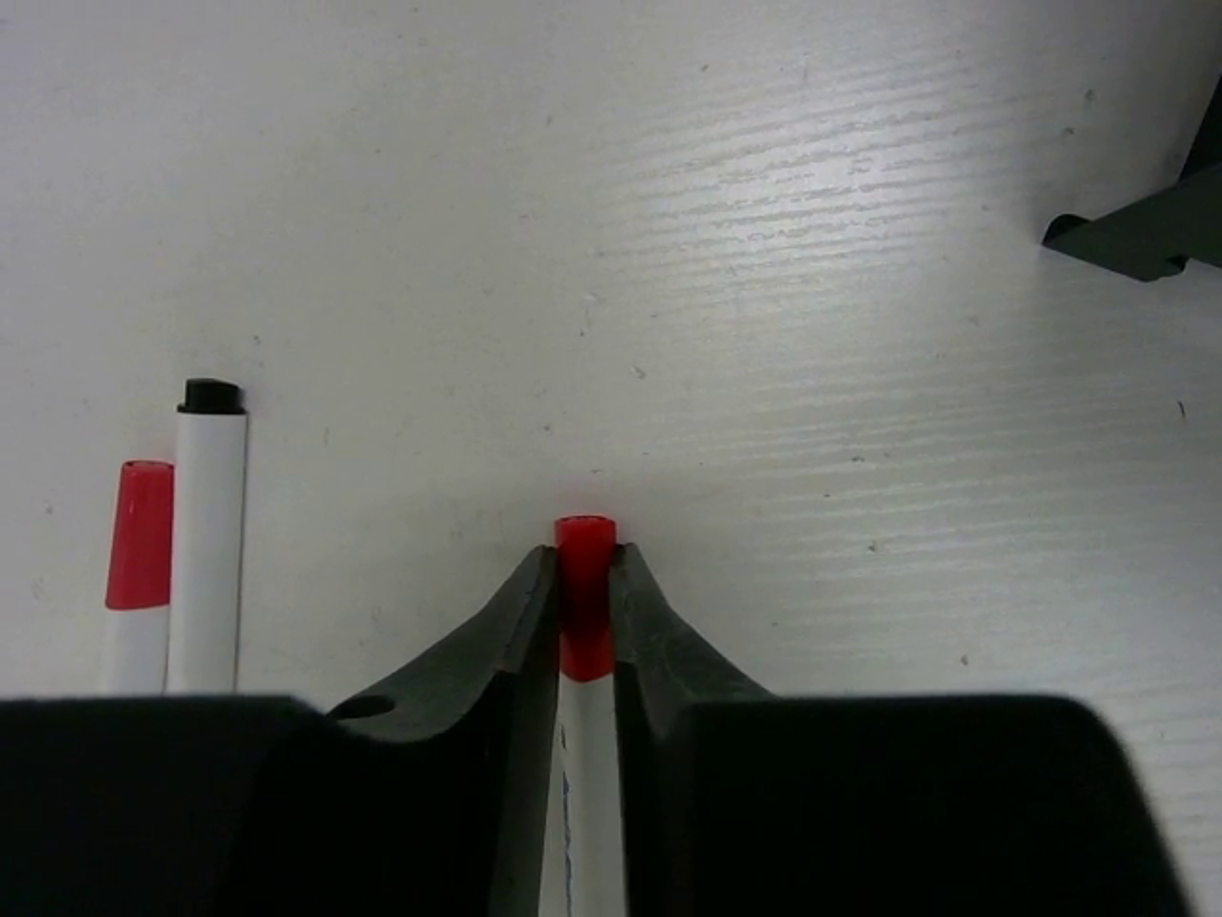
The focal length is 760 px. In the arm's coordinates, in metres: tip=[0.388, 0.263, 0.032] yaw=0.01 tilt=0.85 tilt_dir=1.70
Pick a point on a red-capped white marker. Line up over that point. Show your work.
Red-capped white marker: at (138, 587)
Spot straight below the gripper: (588, 561)
Gap right in the picture ~ -0.093 m
Gap up in the picture ~ -0.005 m
Picture right, in the arm's axes = (cos(yaw), sin(yaw)) = (cos(0.01), sin(0.01)) = (1.000, 0.010)
Picture up, in the arm's axes = (-sin(yaw), cos(yaw)) = (-0.010, 1.000)
Move = gap right * picture right + gap up * picture up = -0.093 * (1.000, 0.010) + (-0.005) * (-0.010, 1.000) = (-0.093, -0.006) m
Target = tip + move = (0.388, 0.263) + (-0.093, -0.006) = (0.295, 0.257) m
Length of the move = sqrt((-0.093)**2 + (-0.006)**2) = 0.093 m
Lined up to begin with (within 0.02 m)? 0.093 >= 0.02, so no
